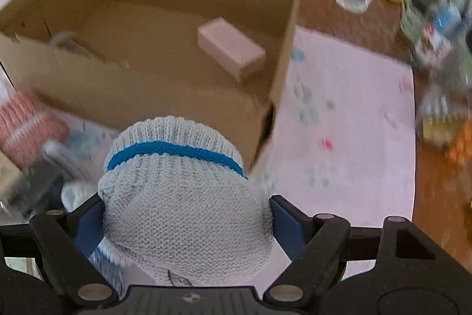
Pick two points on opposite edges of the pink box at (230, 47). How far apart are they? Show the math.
Actual span ~ 4.6 cm
Edges: (217, 62), (243, 33)
Span in the image = sqrt((243 - 217)**2 + (62 - 33)**2) = 39 px
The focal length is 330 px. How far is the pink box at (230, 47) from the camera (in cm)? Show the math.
Depth = focal length * actual span / span in the image = 330 * 4.6 / 39 = 38.9 cm
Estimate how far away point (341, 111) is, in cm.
33.8
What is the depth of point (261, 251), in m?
0.116
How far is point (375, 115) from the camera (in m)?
0.335
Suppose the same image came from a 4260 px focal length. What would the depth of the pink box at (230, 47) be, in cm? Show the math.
Depth = focal length * actual span / span in the image = 4260 * 4.6 / 39 = 502.5 cm
